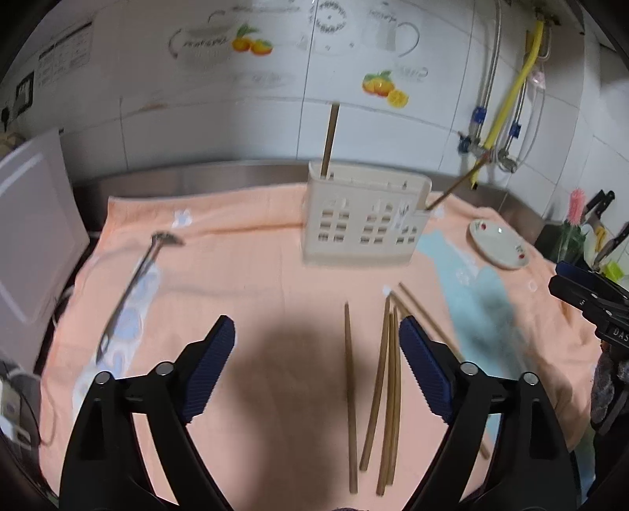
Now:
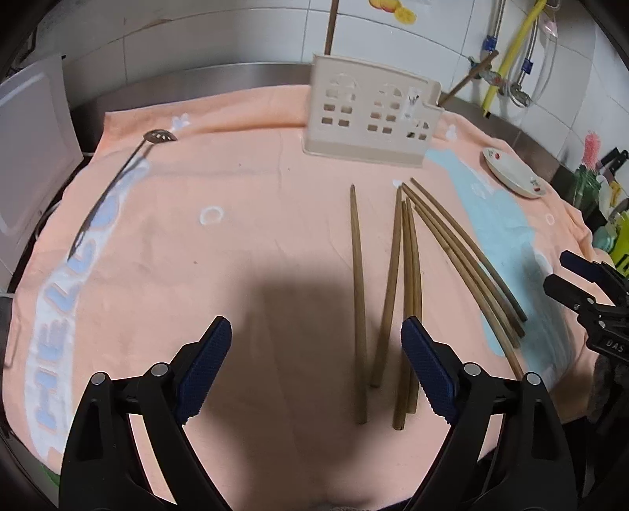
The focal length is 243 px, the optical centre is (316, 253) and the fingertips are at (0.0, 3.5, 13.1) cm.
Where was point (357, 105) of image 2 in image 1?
[351, 222]
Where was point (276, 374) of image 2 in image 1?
[292, 464]
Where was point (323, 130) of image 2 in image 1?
[320, 245]
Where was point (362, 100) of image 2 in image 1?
[355, 217]
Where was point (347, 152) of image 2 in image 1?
[342, 261]
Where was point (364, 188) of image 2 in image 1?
[356, 303]
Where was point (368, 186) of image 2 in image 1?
[361, 300]
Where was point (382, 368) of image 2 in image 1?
[368, 458]
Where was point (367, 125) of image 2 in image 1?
[360, 238]
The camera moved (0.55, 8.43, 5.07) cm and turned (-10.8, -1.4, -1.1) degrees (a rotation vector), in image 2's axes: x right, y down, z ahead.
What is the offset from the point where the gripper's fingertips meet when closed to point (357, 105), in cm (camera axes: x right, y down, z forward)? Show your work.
Same point in image 1: (351, 222)
Lens distortion: too large to triangulate
Depth by eye ≈ 26.0 cm
Right of the camera ≈ 5.0 cm
Down from the camera ≈ -18.6 cm
From the fingertips = (right, down, depth) - fingertips = (5.0, -18.6, 26.0) - (0.0, 3.5, 13.1) = (5.0, -22.1, 12.9) cm
Between the fingers? no
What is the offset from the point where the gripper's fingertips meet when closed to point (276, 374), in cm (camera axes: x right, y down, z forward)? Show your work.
Same point in image 1: (292, 464)
Lens distortion: too large to triangulate
Depth by eye ≈ 13.9 cm
Right of the camera ≈ -2.5 cm
Down from the camera ≈ 7.7 cm
From the fingertips = (right, down, depth) - fingertips = (-2.5, 7.7, 13.9) - (0.0, 3.5, 13.1) = (-2.5, 4.2, 0.8) cm
Between the fingers? no
